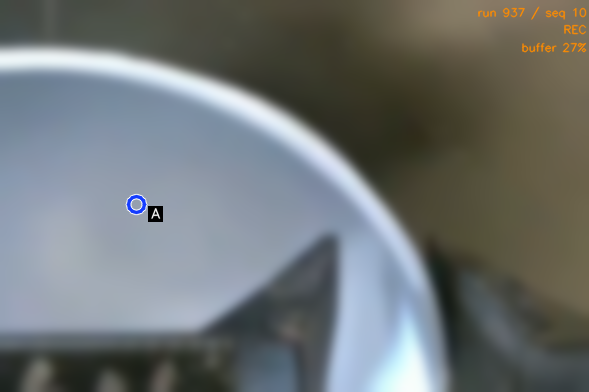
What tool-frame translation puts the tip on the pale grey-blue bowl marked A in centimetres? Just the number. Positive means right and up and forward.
(-7.9, +0.4, +2.2)

